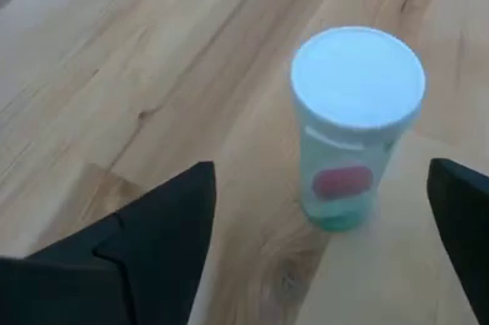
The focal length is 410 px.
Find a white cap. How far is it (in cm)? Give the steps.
Location: (357, 68)
Edges: (290, 76), (424, 91)
Size in pixels = √((424 - 290)² + (91 - 76)²) = 135 px
Real size ≈ 2.6 cm
Distance from the camera = focal length × real size / size in pixels = 410 × 2.6 / 135 = 7.9 cm
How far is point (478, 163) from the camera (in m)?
0.14
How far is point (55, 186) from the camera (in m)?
0.14
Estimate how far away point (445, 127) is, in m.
0.15
